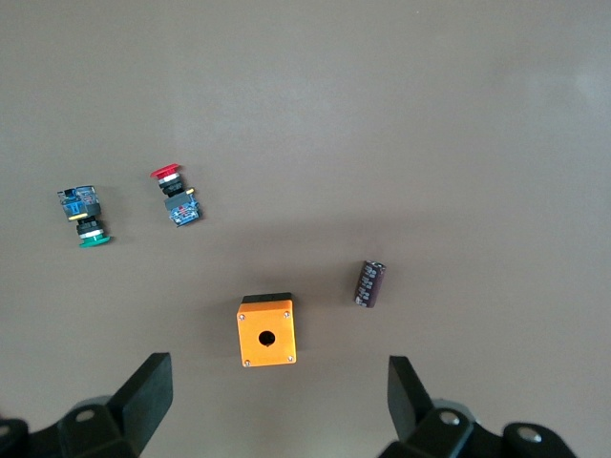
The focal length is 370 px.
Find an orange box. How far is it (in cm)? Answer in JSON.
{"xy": [265, 326], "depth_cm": 48.7}
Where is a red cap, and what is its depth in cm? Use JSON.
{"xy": [166, 171], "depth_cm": 47.4}
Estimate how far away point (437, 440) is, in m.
0.096
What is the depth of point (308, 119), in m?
0.495
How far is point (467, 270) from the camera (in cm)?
54.9
